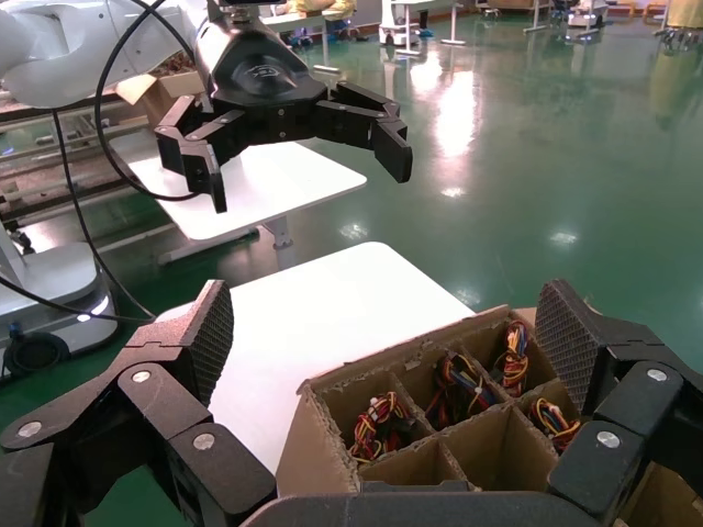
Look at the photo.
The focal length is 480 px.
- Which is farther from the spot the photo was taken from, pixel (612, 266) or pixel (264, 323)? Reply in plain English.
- Between pixel (612, 266) and pixel (264, 323), the one lying at greater depth is pixel (612, 266).
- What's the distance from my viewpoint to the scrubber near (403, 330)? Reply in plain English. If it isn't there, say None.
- None
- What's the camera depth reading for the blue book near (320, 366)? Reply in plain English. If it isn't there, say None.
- None
